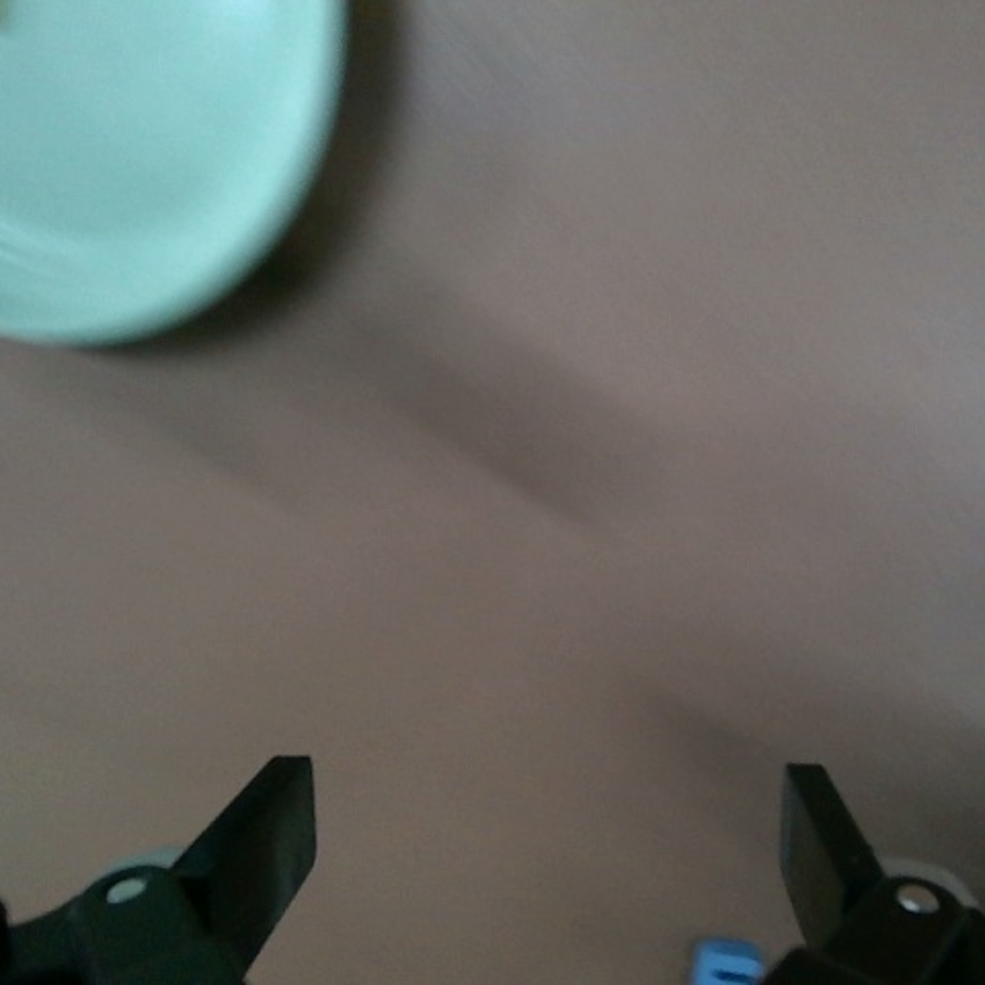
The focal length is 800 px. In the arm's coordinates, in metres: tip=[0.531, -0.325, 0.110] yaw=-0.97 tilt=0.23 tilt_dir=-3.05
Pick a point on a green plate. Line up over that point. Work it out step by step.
Green plate: pixel (130, 144)
Where the gripper would land: (607, 587)
Offset right in the picture ≈ -0.141 m
Offset up in the picture ≈ 0.144 m
Picture right, in the arm's axes = (cos(yaw), sin(yaw)) = (cos(-0.97), sin(-0.97)) = (0.565, -0.825)
Picture up, in the arm's axes = (-sin(yaw), cos(yaw)) = (0.825, 0.565)
Move = offset right * picture right + offset up * picture up = -0.141 * (0.565, -0.825) + 0.144 * (0.825, 0.565) = (0.039, 0.198) m
New position = tip + move = (0.531, -0.325) + (0.039, 0.198) = (0.570, -0.127) m
Distance to move = sqrt(0.039^2 + 0.198^2) = 0.202 m
Lined up to begin with (within 0.02 m)? 0.202 >= 0.02, so no
